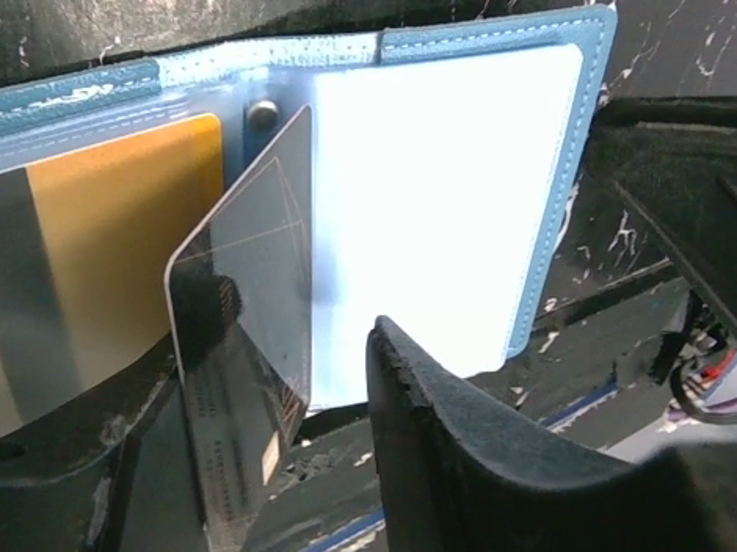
Measured against the claw, the gold credit card at [102, 220] lies left.
The card holder at [447, 188] lies to the gripper's right.
The horizontal offset in the image from the tool tip to the dark credit card at [251, 251] is 0.006 meters left.
The along-axis distance from the fingertips to the card holder at [447, 188] works out to 0.023 meters.
